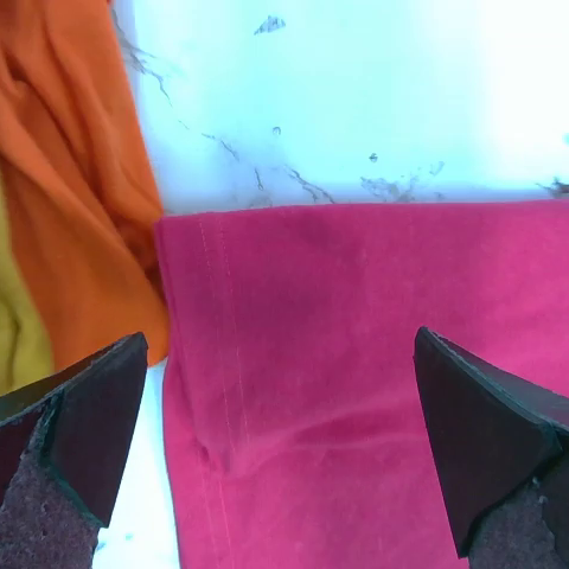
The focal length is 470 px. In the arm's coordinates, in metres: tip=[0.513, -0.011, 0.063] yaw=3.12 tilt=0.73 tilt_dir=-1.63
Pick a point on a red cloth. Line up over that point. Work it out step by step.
Red cloth: at (299, 461)
Where the gripper would land: (277, 320)
Gap right in the image ≈ 0.009 m
Gap up in the image ≈ -0.067 m
Image right, in the arm's axes = (cos(yaw), sin(yaw)) = (cos(3.12), sin(3.12)) = (-1.000, 0.022)
Image up, in the arm's axes = (-sin(yaw), cos(yaw)) = (-0.022, -1.000)
Move = gap right × image right + gap up × image up = 0.009 × (-1.000, 0.022) + (-0.067) × (-0.022, -1.000) = (-0.008, 0.067) m
Goal = tip + move = (0.513, -0.011) + (-0.008, 0.067) = (0.505, 0.056) m
Length of the move = √((-0.008)² + 0.067²) = 0.067 m
Lined up already (within 0.02 m)? 0.067 ≥ 0.02, so no
